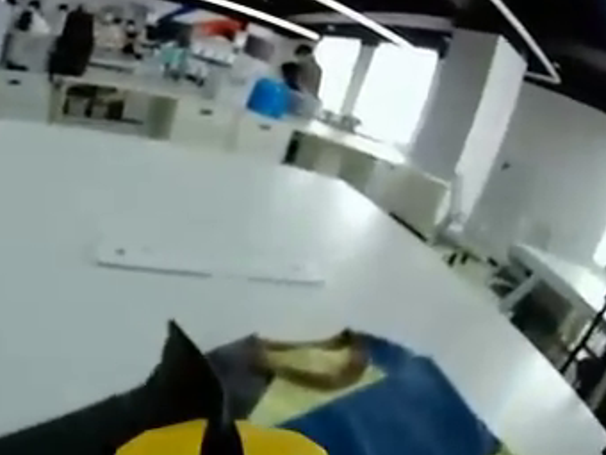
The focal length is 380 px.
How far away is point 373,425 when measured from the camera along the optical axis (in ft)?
0.955

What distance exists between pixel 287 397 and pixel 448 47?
5564 millimetres

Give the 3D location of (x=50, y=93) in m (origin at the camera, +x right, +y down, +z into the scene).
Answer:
(-1.303, -0.772, 1.625)

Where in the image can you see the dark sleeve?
(180, 370)

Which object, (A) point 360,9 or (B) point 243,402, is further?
(A) point 360,9

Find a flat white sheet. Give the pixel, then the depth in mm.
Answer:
[211, 264], 441 mm

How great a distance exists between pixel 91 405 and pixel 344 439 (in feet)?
0.632

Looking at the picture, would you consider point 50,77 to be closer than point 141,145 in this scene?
No

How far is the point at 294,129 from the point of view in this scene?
2.503 metres

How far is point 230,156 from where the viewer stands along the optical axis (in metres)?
1.012

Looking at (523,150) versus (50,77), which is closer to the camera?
(50,77)

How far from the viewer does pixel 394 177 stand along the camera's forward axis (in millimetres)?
3168

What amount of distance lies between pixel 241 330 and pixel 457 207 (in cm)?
356.7

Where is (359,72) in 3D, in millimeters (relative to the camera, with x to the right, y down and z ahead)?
(1047, -2611, 6040)

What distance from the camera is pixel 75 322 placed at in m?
0.268

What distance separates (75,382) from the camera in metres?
0.215

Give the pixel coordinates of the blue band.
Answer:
[380, 441]

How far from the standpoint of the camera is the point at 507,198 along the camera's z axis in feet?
14.829

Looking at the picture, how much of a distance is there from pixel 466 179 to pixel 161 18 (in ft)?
16.572

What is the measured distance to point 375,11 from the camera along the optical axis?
5130 mm
